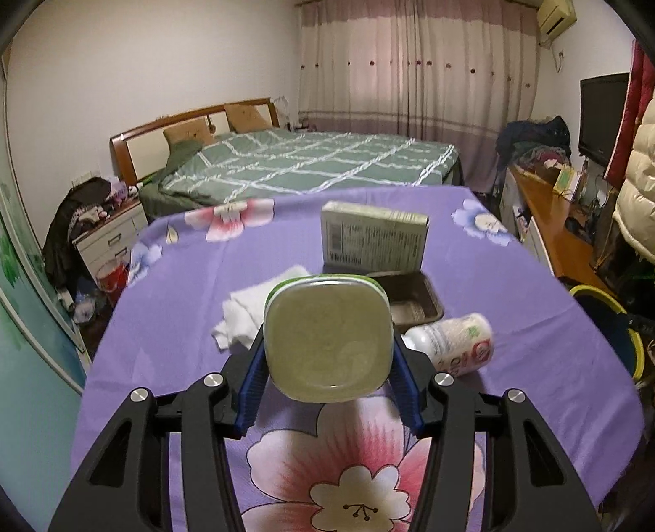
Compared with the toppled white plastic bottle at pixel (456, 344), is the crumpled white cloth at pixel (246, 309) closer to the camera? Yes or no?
no
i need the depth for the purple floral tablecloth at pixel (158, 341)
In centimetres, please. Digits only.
22.2
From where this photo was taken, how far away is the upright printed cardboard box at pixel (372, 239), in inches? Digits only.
10.9
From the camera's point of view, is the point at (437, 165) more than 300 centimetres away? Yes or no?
no
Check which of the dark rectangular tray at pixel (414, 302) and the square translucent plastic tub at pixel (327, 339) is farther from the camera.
dark rectangular tray
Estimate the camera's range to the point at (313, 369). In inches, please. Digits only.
3.4
